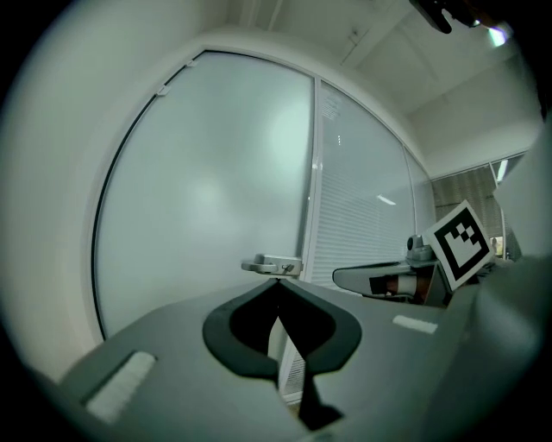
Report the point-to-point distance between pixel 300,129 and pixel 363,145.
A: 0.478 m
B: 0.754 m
A: 0.478 m
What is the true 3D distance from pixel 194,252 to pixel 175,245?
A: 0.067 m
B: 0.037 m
A: 0.067 m
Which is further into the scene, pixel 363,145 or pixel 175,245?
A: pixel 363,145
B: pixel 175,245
A: pixel 363,145
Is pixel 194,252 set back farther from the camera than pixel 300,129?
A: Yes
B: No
B: No
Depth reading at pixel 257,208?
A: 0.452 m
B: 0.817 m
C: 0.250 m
A: 0.452 m
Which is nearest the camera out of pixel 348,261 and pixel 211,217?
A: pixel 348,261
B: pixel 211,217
B: pixel 211,217
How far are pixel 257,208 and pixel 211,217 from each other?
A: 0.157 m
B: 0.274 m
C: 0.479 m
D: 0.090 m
A: 0.157 m
